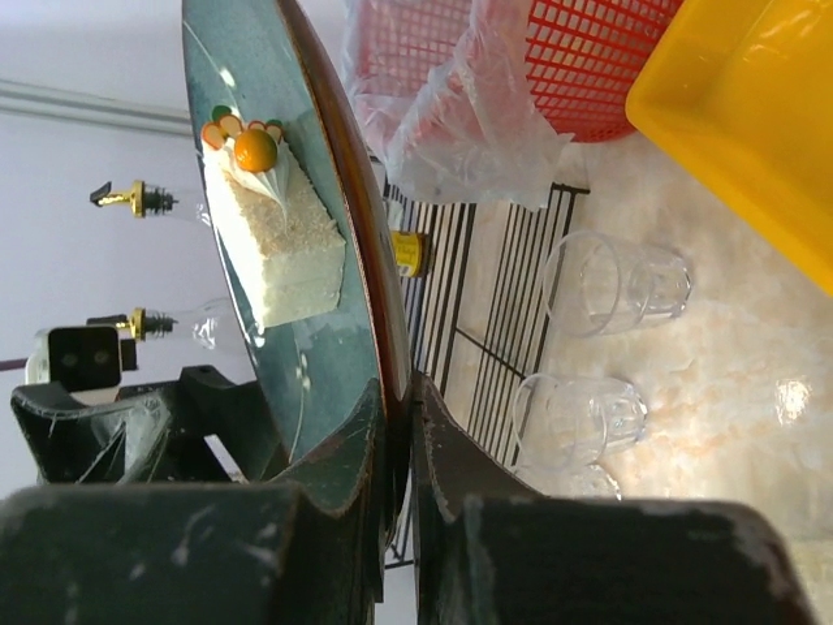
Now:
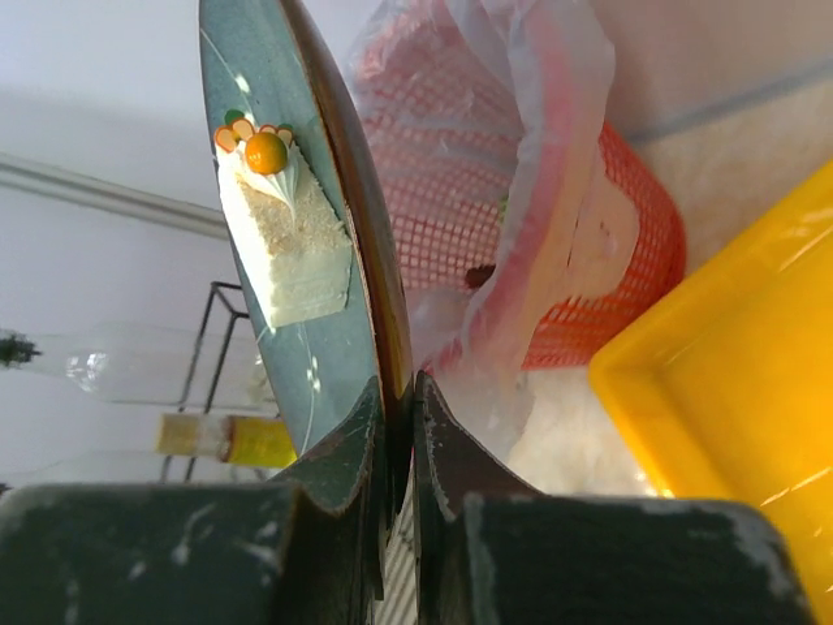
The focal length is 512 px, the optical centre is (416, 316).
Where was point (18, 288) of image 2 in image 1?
hidden
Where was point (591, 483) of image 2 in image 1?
[657, 236]
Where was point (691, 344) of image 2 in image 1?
[729, 57]
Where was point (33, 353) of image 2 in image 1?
[169, 198]
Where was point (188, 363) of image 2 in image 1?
hidden
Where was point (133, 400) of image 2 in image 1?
hidden
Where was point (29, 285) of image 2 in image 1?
hidden
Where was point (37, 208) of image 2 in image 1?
[159, 143]
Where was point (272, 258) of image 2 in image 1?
moved
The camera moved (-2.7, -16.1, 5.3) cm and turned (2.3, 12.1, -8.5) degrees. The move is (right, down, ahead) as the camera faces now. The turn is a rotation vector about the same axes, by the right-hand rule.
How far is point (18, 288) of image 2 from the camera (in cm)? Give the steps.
In image 1: hidden, so can't triangulate
Depth by eye ≈ 59.3 cm
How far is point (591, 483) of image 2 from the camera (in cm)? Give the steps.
In image 1: (657, 236)
Lens distortion: small
Corrected for the turn = (657, 236) rotated by (-2.3, -12.1, 8.5) degrees = (542, 288)
Disparity in y = 288 - 483 = -195 px
Pixels from centre = 288 - 316 = -28 px
Depth = (focal length · move down - pixels from centre · move ahead) / disparity = (512 · (-16.1) - (-28) · 5.3) / (-195) = (-8243.2 - (-148.4)) / (-195) = -8094.8 / (-195) = 41.5 cm
